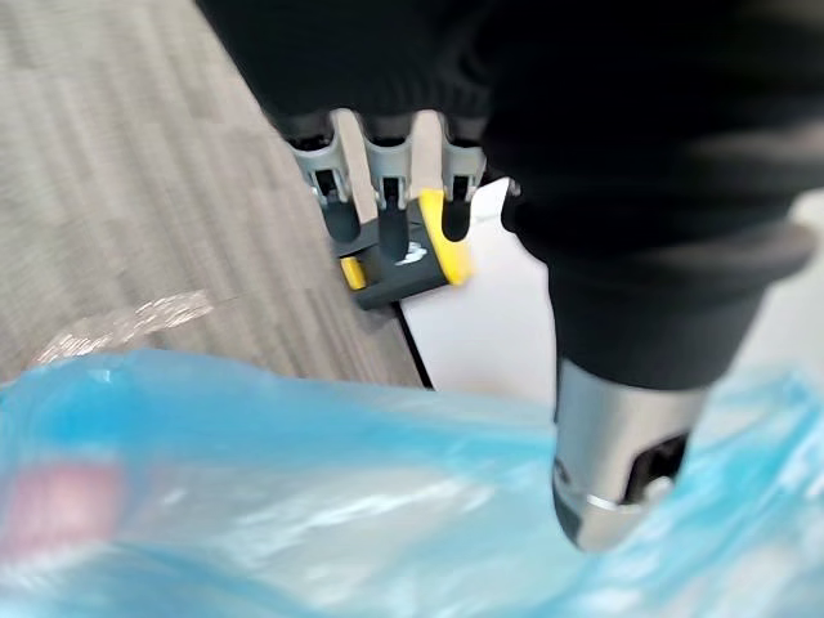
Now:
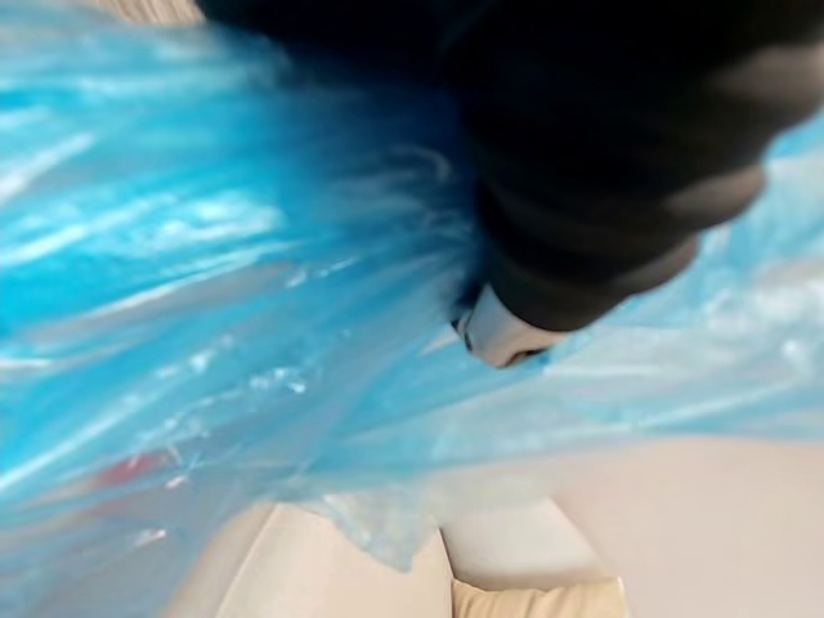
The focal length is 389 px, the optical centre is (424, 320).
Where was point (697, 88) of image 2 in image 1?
on the gripper
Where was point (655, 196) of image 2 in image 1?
on the gripper
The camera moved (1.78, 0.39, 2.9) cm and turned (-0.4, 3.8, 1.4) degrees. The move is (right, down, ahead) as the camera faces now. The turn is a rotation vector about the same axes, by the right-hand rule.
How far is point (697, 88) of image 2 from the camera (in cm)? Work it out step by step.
In image 1: it moves with the camera, so can't triangulate
Estimated depth ≈ 4.6 cm
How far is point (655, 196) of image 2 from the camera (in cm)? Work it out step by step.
In image 1: it moves with the camera, so can't triangulate
Estimated depth ≈ 6.3 cm
